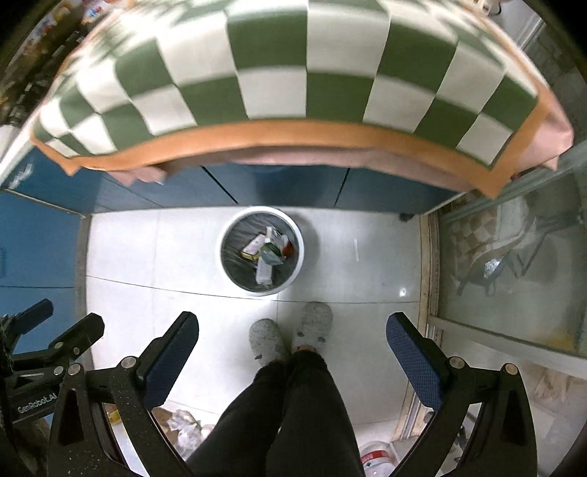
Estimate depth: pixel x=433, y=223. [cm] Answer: Estimated at 82.7 centimetres.
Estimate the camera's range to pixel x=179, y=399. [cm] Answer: Estimated at 78.3 centimetres.
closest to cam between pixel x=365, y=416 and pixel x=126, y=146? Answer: Pixel x=126, y=146 is the nearer one.
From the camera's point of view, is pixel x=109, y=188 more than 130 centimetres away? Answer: no
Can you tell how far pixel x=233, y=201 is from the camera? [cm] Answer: 79.7 centimetres.
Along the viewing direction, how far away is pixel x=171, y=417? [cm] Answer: It's 76.6 centimetres away.
